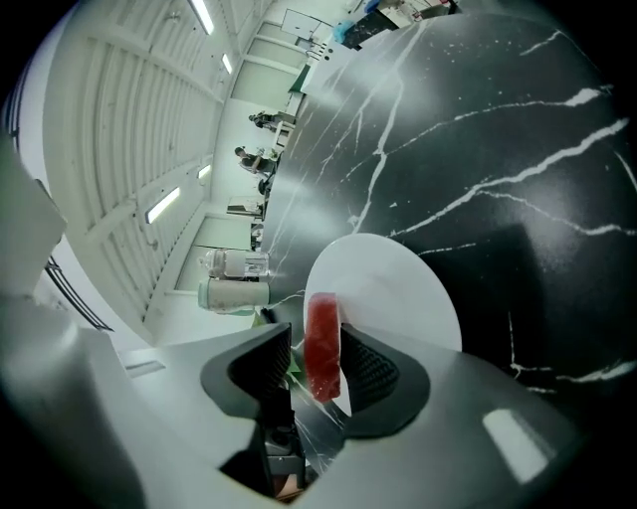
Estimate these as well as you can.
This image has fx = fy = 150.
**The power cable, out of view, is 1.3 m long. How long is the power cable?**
The power cable is 1.3 m long.

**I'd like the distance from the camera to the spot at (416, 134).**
7.5 cm.

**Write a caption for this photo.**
A gripper reaches over a dark, white-veined table in a bright, white-walled room.

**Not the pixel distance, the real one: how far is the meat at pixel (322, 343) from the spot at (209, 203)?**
708.7 cm.

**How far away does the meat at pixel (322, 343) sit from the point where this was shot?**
8.1 cm.

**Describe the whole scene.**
A wide-angle wrist view shows a gripper with dark fingers around a red, block-like item, beside a round white surface on a black table with white veins. Containers stand near the table's far edge. Behind them is a bright white room with a ribbed ceiling and strip lights.

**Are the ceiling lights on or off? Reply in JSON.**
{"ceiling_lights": "on"}

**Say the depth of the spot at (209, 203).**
531.2 cm.

